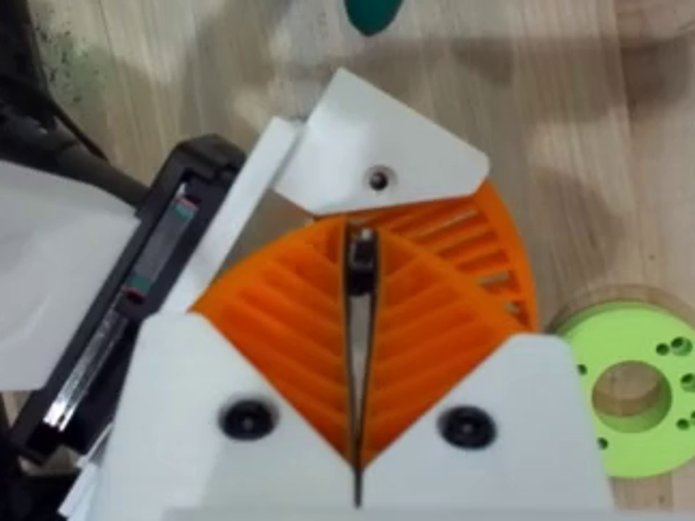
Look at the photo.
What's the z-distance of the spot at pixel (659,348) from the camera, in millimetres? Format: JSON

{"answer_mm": 397}

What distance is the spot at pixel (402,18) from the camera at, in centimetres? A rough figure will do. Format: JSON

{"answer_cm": 38}

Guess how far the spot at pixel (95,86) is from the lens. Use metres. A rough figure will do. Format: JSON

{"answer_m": 0.41}

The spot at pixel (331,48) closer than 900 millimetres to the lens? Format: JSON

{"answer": true}

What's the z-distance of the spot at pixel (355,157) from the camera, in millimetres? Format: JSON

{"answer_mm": 225}

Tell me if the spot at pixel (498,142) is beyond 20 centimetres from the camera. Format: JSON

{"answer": true}

